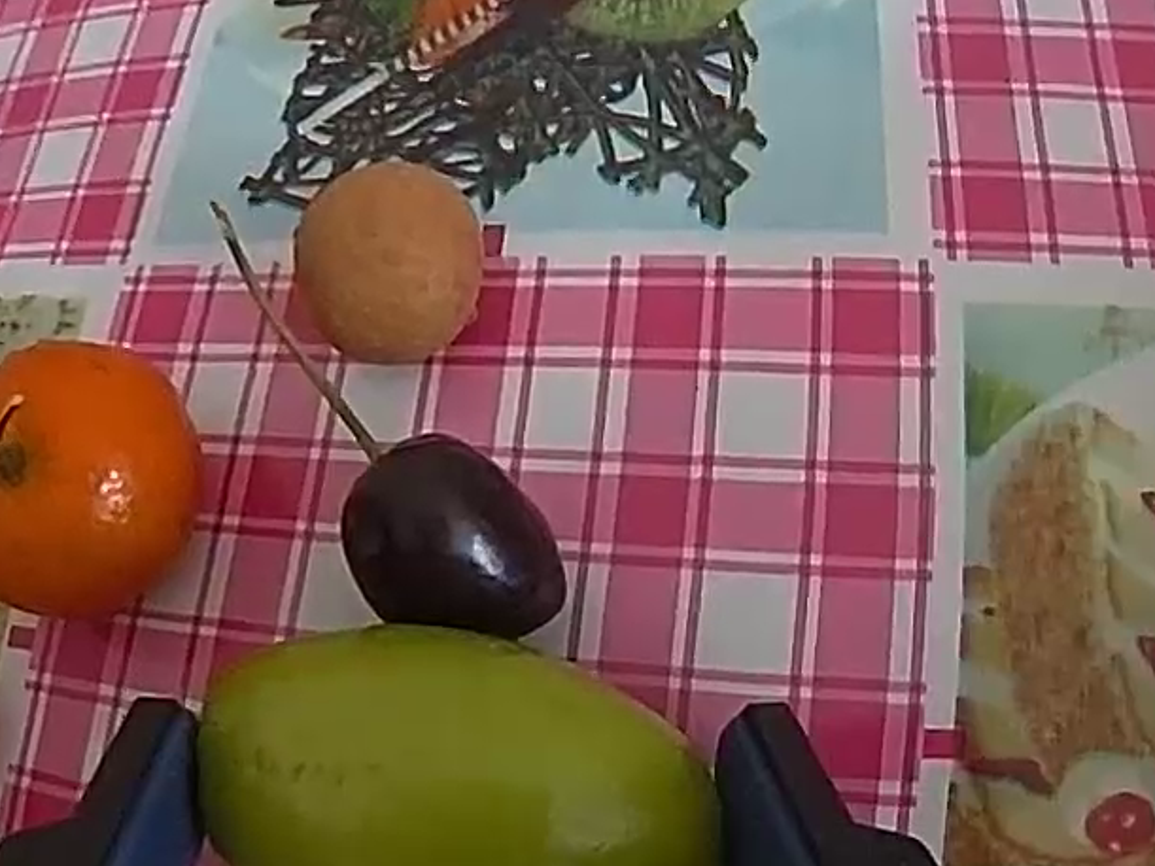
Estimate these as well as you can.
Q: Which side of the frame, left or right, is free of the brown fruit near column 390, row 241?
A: Right
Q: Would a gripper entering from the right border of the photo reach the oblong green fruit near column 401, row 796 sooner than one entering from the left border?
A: No
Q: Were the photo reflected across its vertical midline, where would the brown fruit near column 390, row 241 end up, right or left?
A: Right
